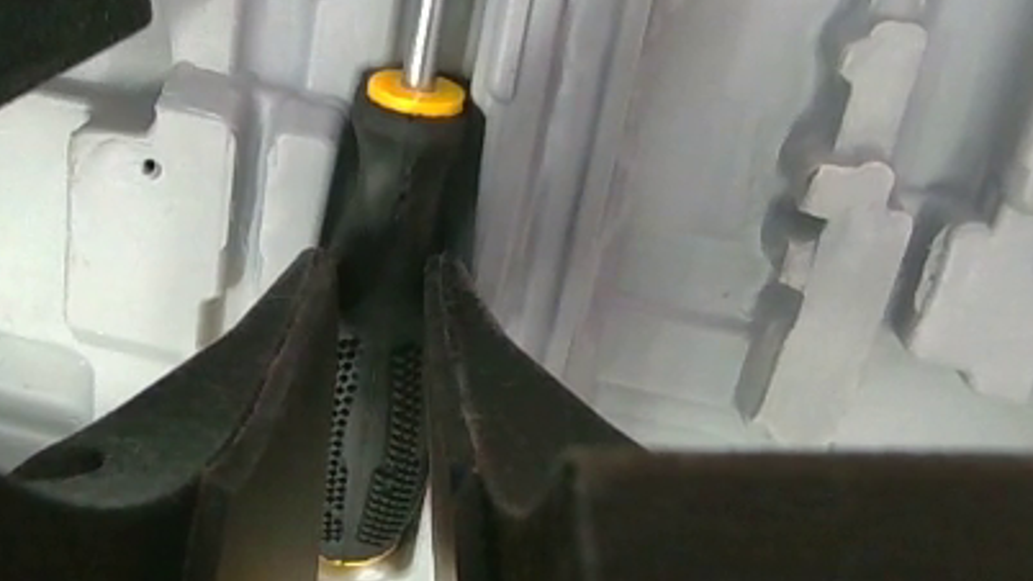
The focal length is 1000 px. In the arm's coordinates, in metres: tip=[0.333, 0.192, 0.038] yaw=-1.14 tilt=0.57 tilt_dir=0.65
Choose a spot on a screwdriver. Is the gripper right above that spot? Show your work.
Screwdriver: pixel (407, 165)
Spot straight below the gripper: (381, 279)
Gap right in the picture ≈ 0.004 m
Gap up in the picture ≈ 0.019 m
Picture right, in the arm's axes = (cos(yaw), sin(yaw)) = (cos(-1.14), sin(-1.14)) = (0.418, -0.909)
Picture up, in the arm's axes = (-sin(yaw), cos(yaw)) = (0.909, 0.418)
Move = gap right × picture right + gap up × picture up = 0.004 × (0.418, -0.909) + 0.019 × (0.909, 0.418) = (0.019, 0.004) m
New position = tip + move = (0.333, 0.192) + (0.019, 0.004) = (0.352, 0.196) m
Length of the move = √(0.019² + 0.004²) = 0.019 m
Lined up (within 0.02 m)? 0.019 < 0.02, so yes
